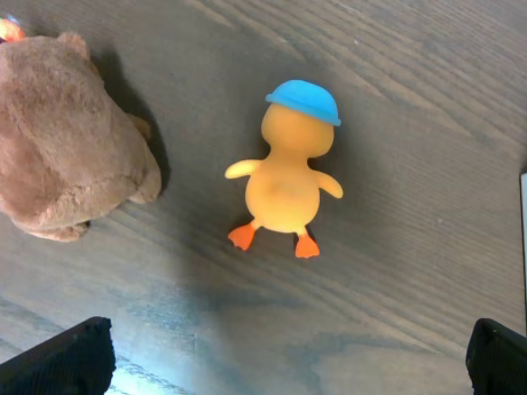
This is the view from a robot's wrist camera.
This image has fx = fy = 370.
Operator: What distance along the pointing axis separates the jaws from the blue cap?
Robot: 17.7cm
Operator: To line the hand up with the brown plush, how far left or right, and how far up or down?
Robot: 10.6cm left, then 1.3cm up
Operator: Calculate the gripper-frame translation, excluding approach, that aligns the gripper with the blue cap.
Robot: 0.8cm right, then 3.1cm up
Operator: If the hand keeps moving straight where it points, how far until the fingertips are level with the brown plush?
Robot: 9.9cm
